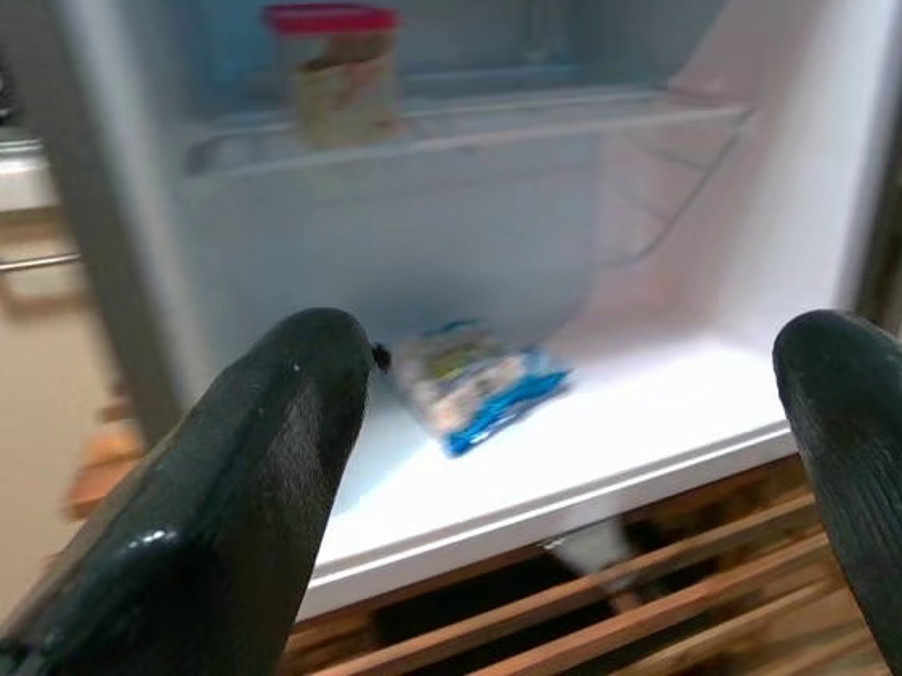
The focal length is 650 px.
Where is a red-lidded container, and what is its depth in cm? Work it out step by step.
Position in the image: (337, 42)
Edge pixels: (287, 75), (393, 73)
Size in pixels = √((393 - 287)² + (75 - 73)²) = 106 px
Actual size ≈ 5.8 cm
Depth = focal length × actual size / size in pixels = 650 × 5.8 / 106 = 35.6 cm
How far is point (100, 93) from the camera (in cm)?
22.3
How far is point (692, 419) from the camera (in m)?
0.47
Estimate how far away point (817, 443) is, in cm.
8.8
